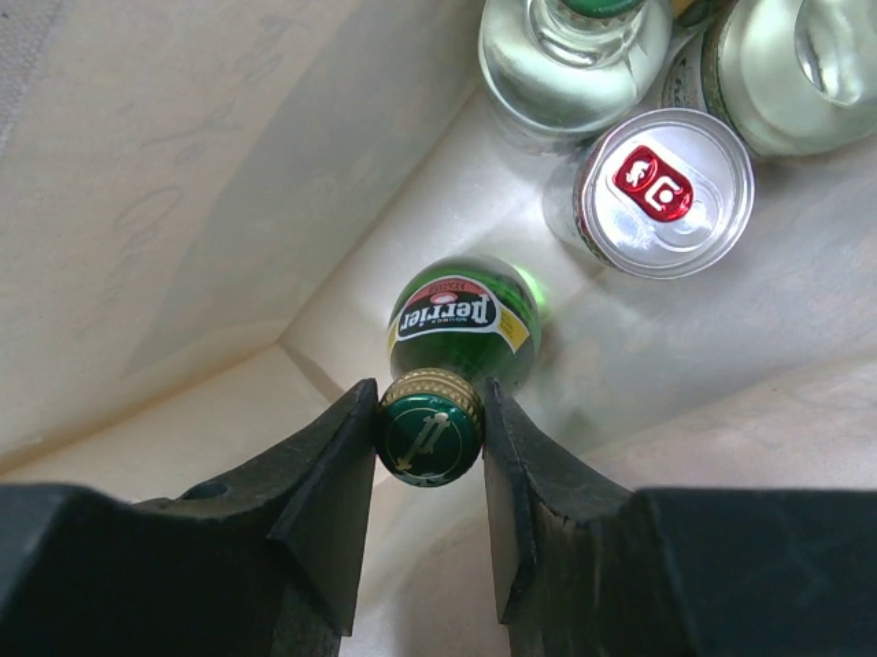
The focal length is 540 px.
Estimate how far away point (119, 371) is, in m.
0.185
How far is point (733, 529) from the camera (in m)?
0.032
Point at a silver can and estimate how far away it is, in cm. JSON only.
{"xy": [662, 188], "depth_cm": 16.4}
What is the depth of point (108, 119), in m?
0.104
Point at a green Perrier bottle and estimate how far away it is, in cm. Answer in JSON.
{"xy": [463, 320], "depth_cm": 18.2}
